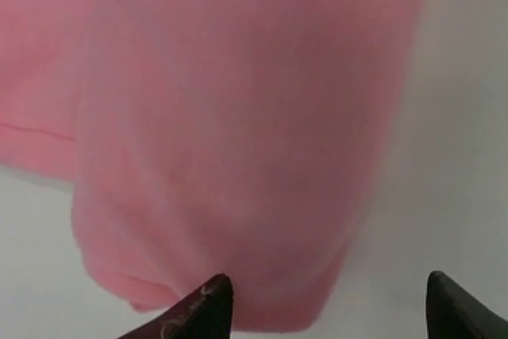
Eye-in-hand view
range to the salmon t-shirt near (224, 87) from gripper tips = 2.3 inches.
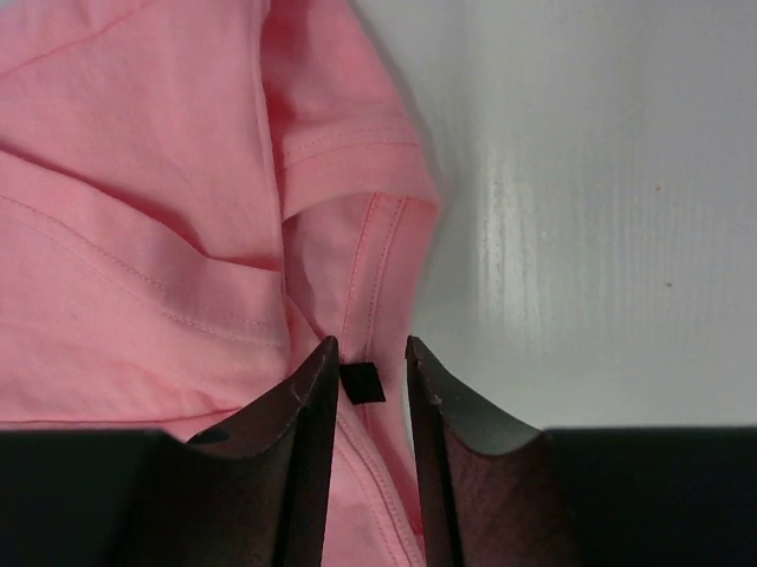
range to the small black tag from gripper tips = 0.5 inches.
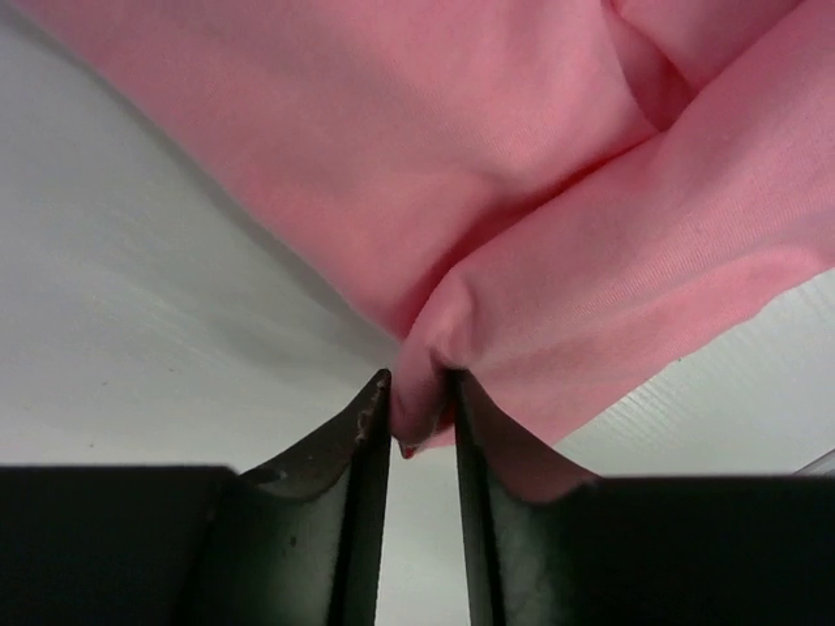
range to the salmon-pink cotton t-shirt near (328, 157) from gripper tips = 2.7 inches.
